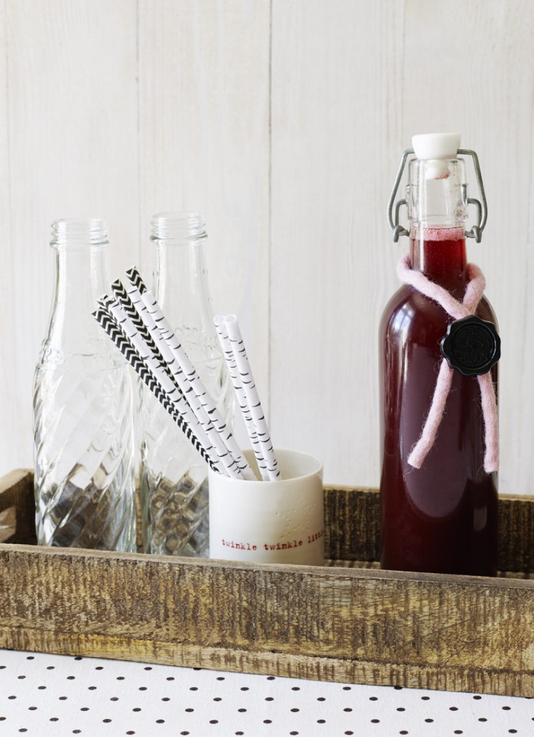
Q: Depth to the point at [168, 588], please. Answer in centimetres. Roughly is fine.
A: 75 cm.
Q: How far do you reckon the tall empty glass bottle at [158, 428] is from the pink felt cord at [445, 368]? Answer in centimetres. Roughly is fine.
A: 20 cm.
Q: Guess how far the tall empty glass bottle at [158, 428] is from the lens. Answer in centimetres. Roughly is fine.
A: 83 cm.
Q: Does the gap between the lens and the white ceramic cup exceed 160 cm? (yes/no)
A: No.
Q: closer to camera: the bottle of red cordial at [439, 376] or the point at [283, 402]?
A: The bottle of red cordial at [439, 376].
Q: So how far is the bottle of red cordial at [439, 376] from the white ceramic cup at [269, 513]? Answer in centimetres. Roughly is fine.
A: 13 cm.
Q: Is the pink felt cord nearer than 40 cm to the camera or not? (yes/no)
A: No.
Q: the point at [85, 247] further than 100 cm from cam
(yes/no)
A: No.
